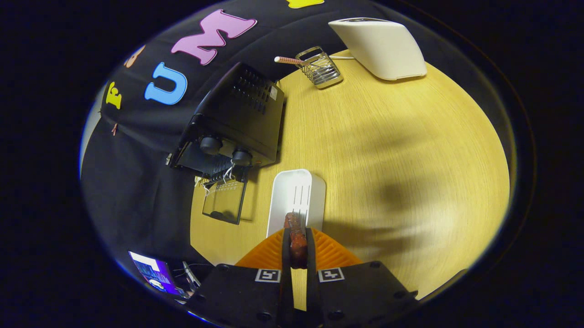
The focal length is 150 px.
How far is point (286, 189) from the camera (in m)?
0.244
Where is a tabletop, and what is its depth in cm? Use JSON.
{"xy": [387, 150], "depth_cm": 18.0}
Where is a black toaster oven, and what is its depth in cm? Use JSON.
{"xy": [237, 120], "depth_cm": 23.7}
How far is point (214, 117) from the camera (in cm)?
19.9
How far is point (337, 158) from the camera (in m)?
0.229
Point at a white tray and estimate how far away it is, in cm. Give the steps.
Location: (292, 193)
Opposite edges: (270, 201), (324, 206)
Apparent size = √((324 - 270)² + (206 - 201)²) = 54 px
Physical size ≈ 8.3 cm
Distance = focal length × physical size / apparent size = 150 × 8.3 / 54 = 23.1 cm
